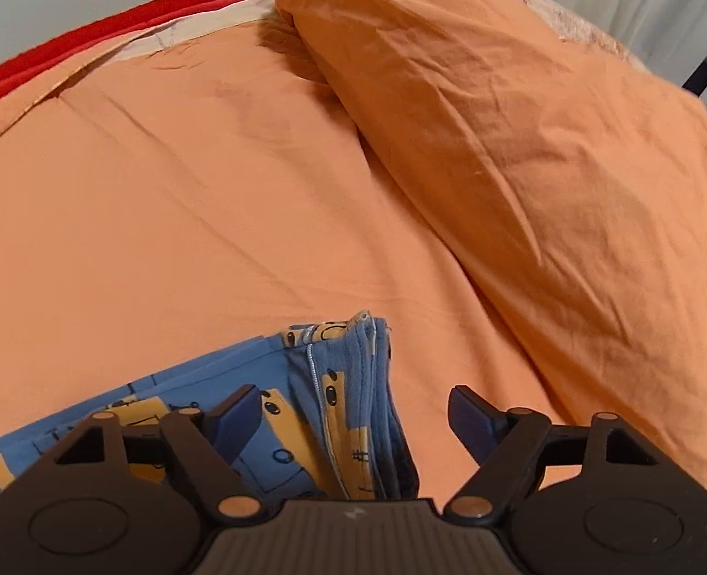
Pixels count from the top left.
Out of pixel (30, 282) and pixel (594, 368), which is closer in?
Pixel (30, 282).
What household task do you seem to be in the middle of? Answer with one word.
Folding
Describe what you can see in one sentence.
A folded blue cloth with a yellow cartoon-face print lies on an orange sheet beside a puffy orange bundle, with my dark gripper at the bottom of the view.
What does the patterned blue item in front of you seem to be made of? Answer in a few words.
Soft woven fabric
How far does the spot near (539, 140) lie from the point of view of this shot (millimeters)?
196 mm.
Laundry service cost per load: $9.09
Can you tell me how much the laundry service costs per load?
The laundry service costs $9.09 per load.
